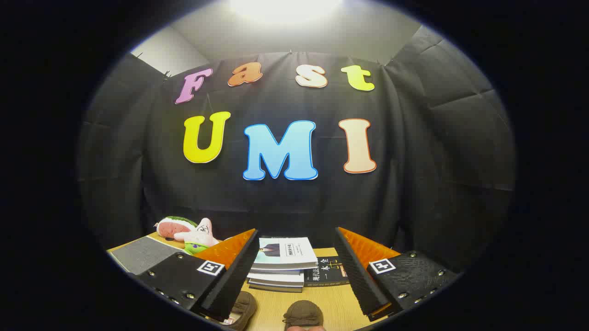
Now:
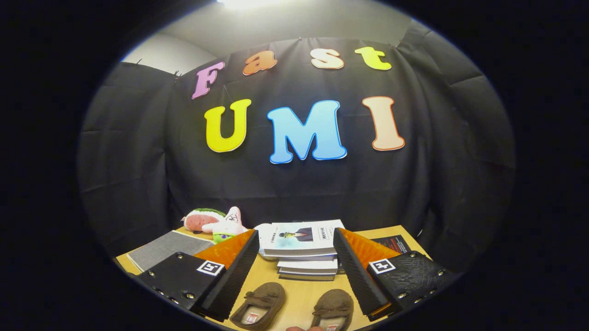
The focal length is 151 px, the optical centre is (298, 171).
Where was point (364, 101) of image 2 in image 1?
[341, 123]
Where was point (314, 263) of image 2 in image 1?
[282, 276]
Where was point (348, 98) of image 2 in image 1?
[326, 119]
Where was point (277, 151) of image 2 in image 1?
[250, 168]
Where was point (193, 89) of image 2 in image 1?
[178, 94]
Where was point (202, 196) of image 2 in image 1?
[174, 204]
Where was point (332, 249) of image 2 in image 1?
[298, 264]
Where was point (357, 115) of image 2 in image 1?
[332, 137]
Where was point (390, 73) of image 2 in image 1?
[372, 94]
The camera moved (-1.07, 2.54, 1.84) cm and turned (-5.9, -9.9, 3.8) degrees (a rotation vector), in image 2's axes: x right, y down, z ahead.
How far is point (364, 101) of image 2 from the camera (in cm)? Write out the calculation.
Match in image 1: (341, 123)
Lens distortion: too large to triangulate
Depth by eye ≈ 60.3 cm
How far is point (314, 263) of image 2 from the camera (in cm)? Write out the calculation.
Match in image 1: (282, 276)
Lens distortion: too large to triangulate
Depth by eye ≈ 33.1 cm
